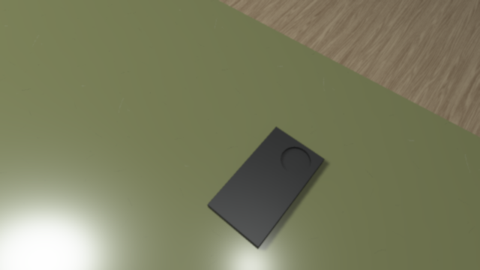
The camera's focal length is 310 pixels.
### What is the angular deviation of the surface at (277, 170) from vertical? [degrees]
about 90°

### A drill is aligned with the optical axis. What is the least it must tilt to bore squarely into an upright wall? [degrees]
about 61°

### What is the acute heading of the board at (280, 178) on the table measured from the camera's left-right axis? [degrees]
about 51°

